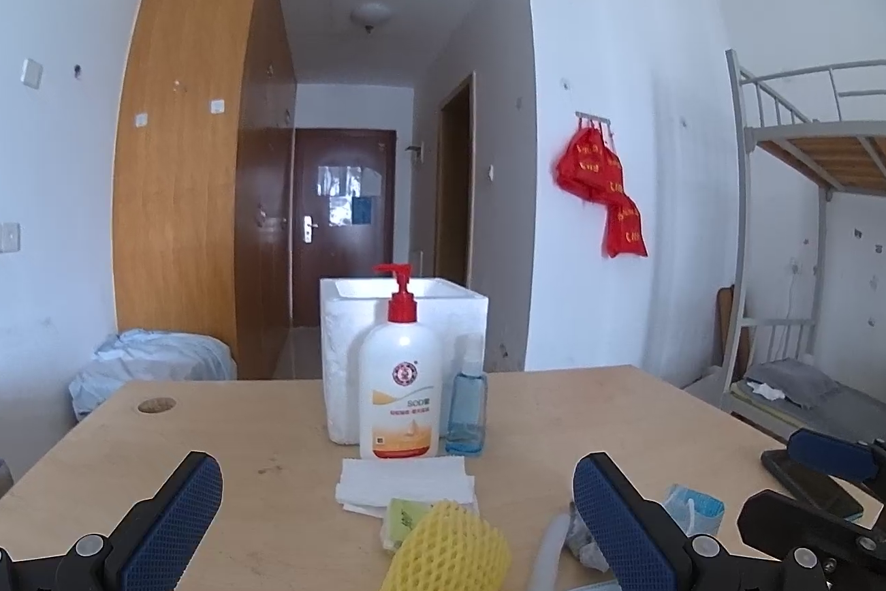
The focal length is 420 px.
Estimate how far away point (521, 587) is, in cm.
24.3
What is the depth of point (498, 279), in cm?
210.2
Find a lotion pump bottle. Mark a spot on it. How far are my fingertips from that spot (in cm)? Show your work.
Where the fingertips would meet: at (395, 442), depth ~ 13.1 cm
Lotion pump bottle: at (399, 352), depth ~ 37.4 cm
Forward = object depth - fingertip depth = 37.4 - 13.1 = 24.3 cm
Right of the fingertips ~ 0.3 cm
Down from the fingertips ~ -1.8 cm
Distance = sqrt(forward**2 + right**2 + down**2) = sqrt(24.3**2 + 0.3**2 + (-1.8)**2) = 24.4 cm
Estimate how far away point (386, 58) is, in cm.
309.6
